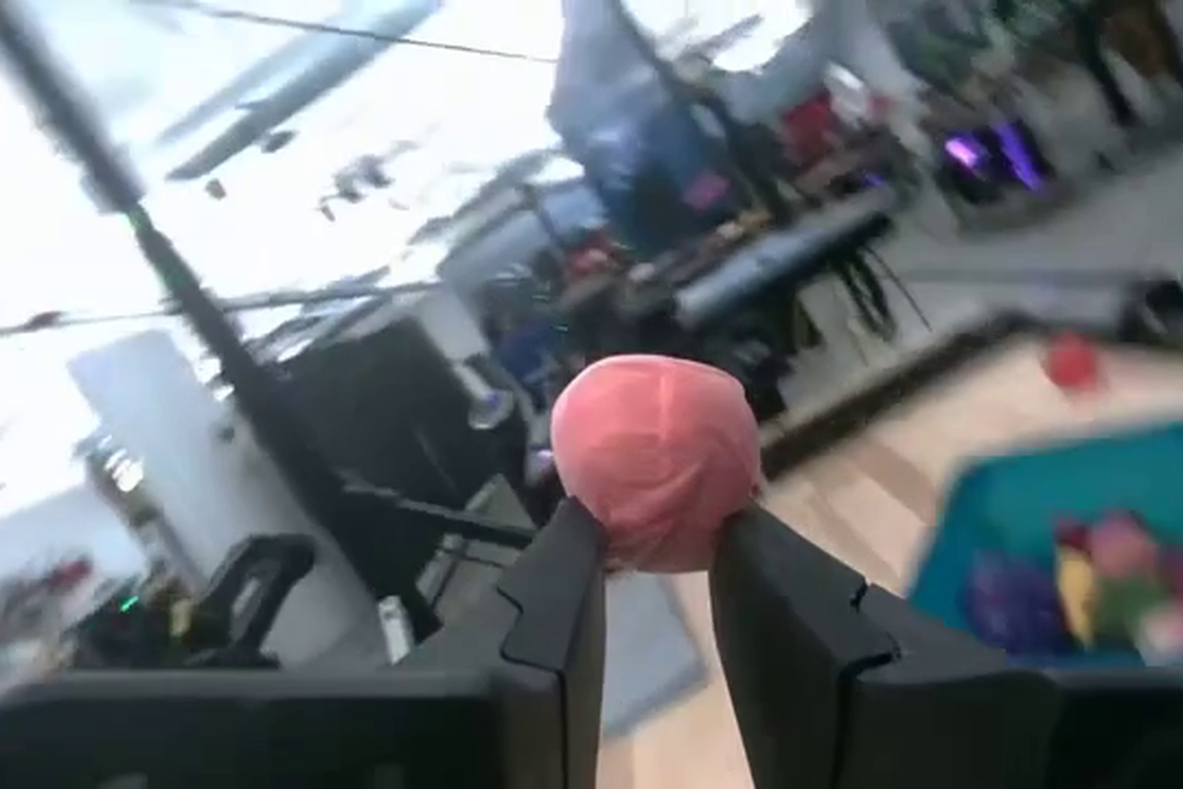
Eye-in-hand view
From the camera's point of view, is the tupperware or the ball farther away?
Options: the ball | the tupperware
the tupperware
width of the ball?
3 centimetres
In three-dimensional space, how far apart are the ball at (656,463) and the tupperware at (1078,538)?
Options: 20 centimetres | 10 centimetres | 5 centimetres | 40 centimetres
40 centimetres
